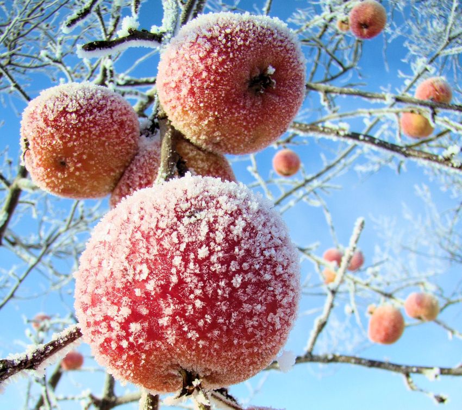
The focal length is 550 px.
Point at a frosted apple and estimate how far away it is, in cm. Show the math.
Location: (187, 284)
Edges: (81, 328), (290, 242)
Span in the image = sqrt((290 - 81)**2 + (328 - 242)**2) = 226 px
True span ~ 6.3 cm
Depth = focal length * true span / span in the image = 550 * 6.3 / 226 = 15.3 cm
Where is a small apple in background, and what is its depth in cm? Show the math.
Location: (232, 81)
Edges: (160, 101), (304, 60)
Span in the image = sqrt((304 - 160)**2 + (101 - 60)**2) = 150 px
True span ~ 5.7 cm
Depth = focal length * true span / span in the image = 550 * 5.7 / 150 = 20.9 cm
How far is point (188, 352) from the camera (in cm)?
15.2
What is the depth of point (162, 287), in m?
0.150
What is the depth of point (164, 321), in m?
0.149
